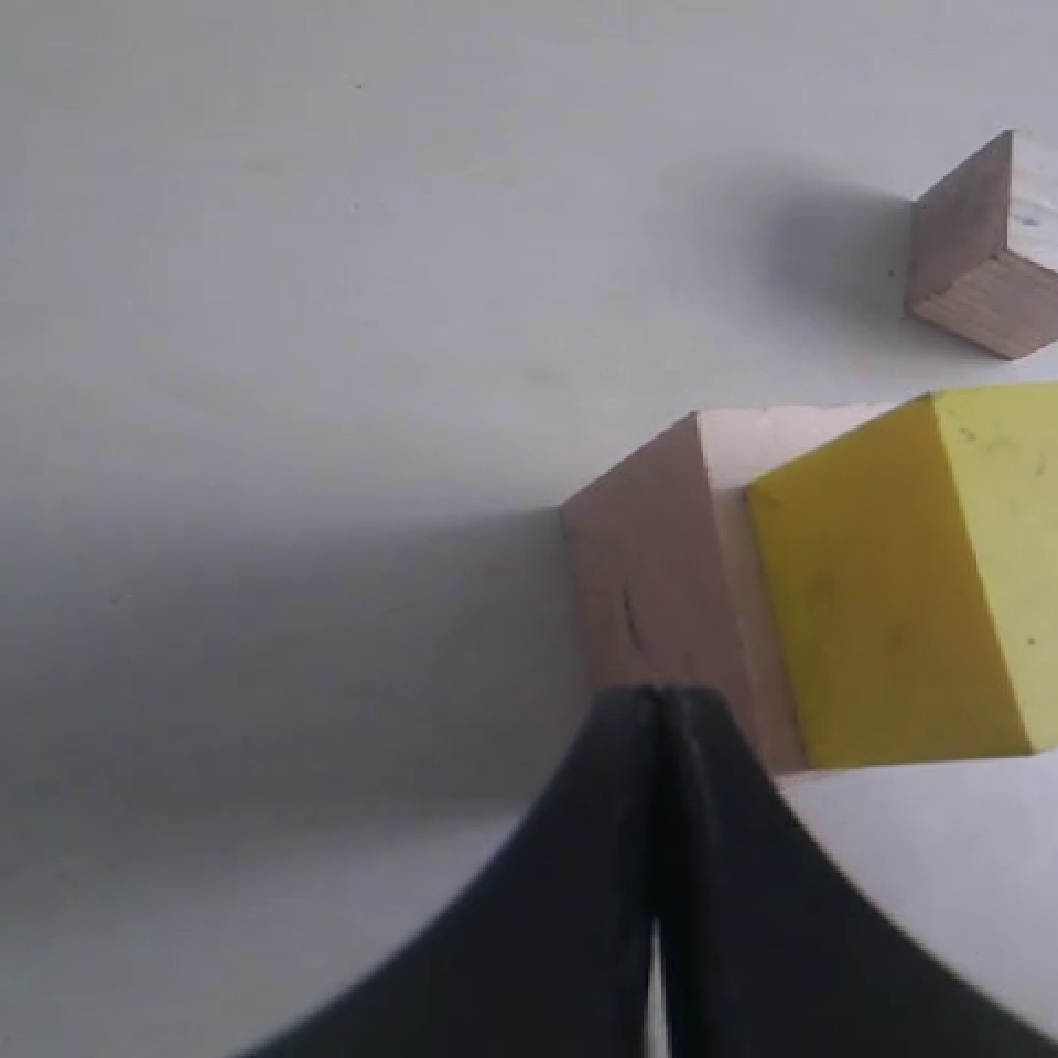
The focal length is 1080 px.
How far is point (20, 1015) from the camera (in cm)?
21.4
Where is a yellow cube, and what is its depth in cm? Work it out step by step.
Location: (997, 574)
Endpoints: (950, 391), (1043, 747)
Span in pixels = √((1043 − 950)² + (747 − 391)²) = 368 px
Actual span ≈ 5.8 cm
Distance from the camera = focal length × actual span / span in pixels = 1080 × 5.8 / 368 = 17.0 cm
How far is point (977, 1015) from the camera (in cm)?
6.3
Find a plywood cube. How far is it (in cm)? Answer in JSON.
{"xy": [1017, 236], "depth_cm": 34.0}
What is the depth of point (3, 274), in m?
0.25
